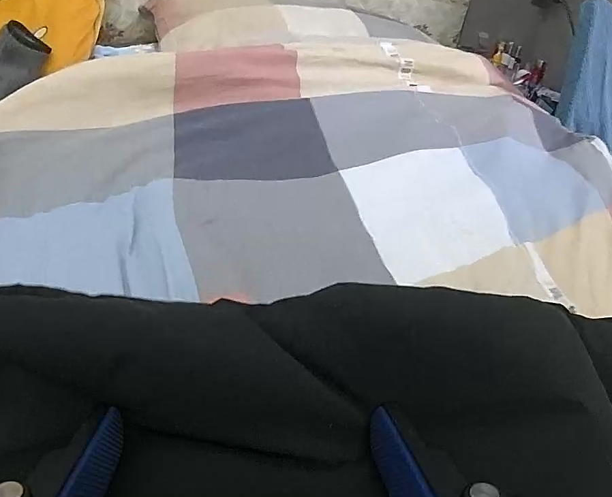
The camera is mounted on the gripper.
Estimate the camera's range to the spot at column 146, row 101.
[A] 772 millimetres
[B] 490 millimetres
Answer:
[B] 490 millimetres
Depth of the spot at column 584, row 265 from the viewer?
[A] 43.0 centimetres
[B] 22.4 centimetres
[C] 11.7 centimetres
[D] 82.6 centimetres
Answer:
[A] 43.0 centimetres
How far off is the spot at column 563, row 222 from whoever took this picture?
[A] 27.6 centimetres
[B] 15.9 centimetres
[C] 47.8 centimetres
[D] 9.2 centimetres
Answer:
[C] 47.8 centimetres
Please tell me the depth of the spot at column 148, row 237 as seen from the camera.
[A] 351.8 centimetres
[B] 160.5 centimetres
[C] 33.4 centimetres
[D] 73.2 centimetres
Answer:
[C] 33.4 centimetres
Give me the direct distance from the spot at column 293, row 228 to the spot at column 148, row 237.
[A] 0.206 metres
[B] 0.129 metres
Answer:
[B] 0.129 metres
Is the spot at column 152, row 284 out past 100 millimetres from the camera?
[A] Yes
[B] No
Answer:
[A] Yes
